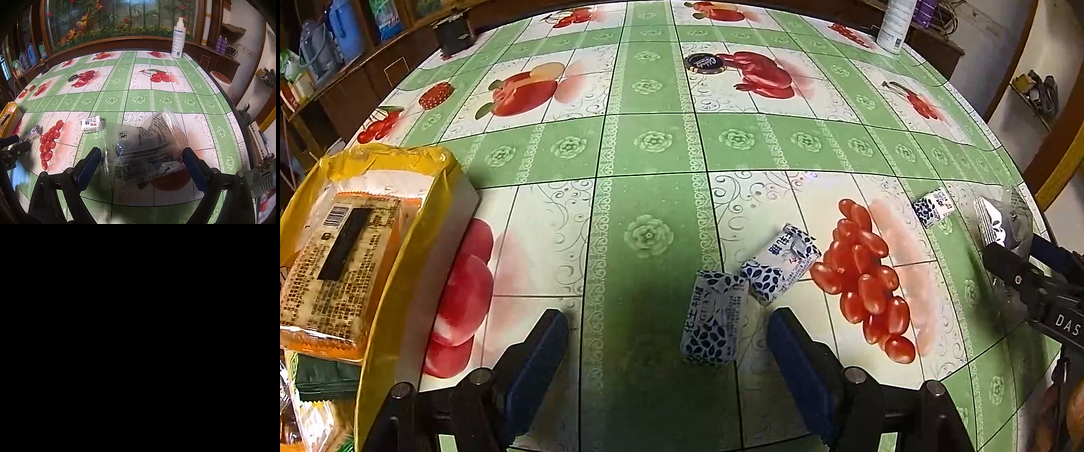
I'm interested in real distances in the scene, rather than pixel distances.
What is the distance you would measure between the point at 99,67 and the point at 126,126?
0.830 feet

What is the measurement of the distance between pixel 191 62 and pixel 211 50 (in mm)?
918

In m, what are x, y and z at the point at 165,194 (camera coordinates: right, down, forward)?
(0.028, 0.086, 0.095)

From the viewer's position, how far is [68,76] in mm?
274

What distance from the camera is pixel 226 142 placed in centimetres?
13.3

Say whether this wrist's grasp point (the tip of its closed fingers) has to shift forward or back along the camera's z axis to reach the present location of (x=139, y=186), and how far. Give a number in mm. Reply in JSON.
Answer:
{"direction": "back", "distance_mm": 27}

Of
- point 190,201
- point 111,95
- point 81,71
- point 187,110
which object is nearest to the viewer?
point 190,201

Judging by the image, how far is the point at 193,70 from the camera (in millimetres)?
282

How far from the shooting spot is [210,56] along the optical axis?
82.5cm

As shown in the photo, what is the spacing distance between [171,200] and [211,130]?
4.92 inches

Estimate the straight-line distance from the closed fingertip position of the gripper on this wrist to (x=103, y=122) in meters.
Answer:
0.07

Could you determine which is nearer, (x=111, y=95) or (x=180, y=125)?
(x=180, y=125)

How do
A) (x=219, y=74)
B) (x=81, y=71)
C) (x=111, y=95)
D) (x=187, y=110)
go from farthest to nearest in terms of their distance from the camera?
(x=219, y=74) → (x=81, y=71) → (x=111, y=95) → (x=187, y=110)

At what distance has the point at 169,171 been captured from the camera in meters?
0.11

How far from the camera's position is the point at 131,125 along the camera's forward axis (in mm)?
155

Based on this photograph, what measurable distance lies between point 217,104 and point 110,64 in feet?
1.07

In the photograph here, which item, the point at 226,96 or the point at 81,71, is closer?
the point at 226,96

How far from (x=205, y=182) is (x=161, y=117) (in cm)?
11.6

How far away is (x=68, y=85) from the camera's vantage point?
0.779ft

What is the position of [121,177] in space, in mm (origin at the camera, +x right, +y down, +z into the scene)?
(-22, 68, 108)

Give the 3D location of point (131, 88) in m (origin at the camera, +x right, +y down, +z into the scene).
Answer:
(-0.020, -0.063, 0.213)

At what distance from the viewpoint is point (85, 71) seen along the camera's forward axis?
0.927 feet

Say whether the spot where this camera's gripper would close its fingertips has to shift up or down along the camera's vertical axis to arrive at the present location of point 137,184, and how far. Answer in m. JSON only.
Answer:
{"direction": "down", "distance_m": 0.038}

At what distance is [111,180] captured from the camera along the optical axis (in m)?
0.11

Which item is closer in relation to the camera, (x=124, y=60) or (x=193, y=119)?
(x=193, y=119)

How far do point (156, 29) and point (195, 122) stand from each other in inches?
44.90

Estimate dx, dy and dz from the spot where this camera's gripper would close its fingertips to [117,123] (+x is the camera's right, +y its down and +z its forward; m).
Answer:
(-0.036, -0.029, 0.028)
